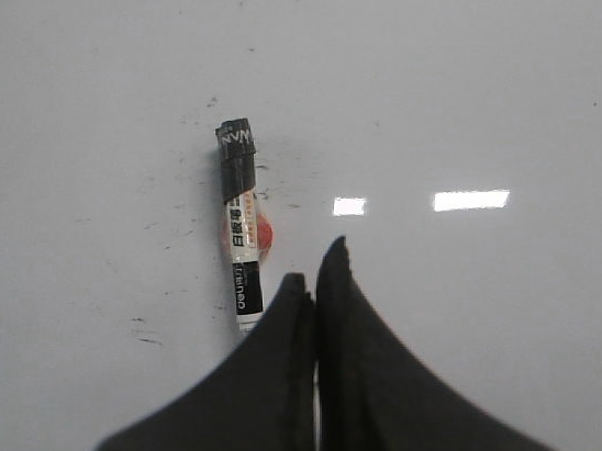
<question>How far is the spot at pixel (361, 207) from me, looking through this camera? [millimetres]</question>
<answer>328 millimetres.</answer>
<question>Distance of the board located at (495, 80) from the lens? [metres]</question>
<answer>0.330 metres.</answer>
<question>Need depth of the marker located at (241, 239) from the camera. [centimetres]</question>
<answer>29.9 centimetres.</answer>
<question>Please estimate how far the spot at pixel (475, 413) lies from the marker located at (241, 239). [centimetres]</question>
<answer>23.9 centimetres.</answer>
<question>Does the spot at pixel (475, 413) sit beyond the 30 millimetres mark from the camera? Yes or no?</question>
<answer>Yes.</answer>
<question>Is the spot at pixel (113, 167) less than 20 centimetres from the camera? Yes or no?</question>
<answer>No.</answer>
